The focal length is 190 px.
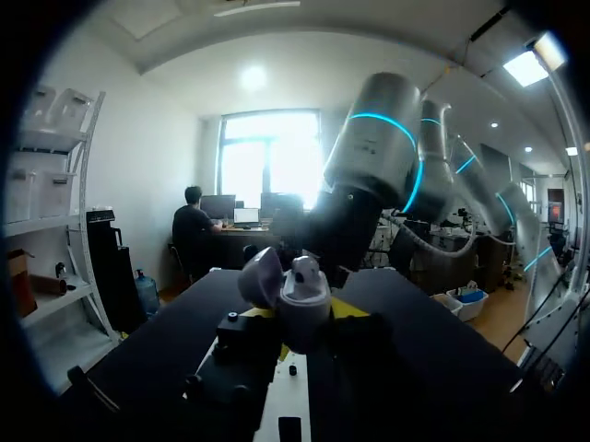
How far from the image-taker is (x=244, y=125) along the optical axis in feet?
9.234

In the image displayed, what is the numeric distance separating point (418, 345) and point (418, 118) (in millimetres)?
349

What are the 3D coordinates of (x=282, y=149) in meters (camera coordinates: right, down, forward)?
(-0.329, -1.171, 2.835)

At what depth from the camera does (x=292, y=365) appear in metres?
0.228

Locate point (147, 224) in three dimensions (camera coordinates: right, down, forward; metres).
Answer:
(-1.763, -0.011, 1.660)

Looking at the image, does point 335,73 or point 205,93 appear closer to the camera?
point 335,73

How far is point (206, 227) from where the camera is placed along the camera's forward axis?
1936mm

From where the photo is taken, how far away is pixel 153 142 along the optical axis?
1.633 m

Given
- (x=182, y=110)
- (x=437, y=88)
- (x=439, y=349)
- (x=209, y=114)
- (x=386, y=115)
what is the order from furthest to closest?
(x=209, y=114)
(x=182, y=110)
(x=437, y=88)
(x=439, y=349)
(x=386, y=115)

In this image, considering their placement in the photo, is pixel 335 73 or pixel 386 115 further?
pixel 335 73

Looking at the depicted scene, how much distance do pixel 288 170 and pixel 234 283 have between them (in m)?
2.520

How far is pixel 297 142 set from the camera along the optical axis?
2.807 metres

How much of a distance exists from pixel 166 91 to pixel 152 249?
2.079 meters

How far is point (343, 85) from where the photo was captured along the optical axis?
204.8cm

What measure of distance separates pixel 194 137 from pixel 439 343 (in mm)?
3483

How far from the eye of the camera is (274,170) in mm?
2882

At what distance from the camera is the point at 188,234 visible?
5.850 ft
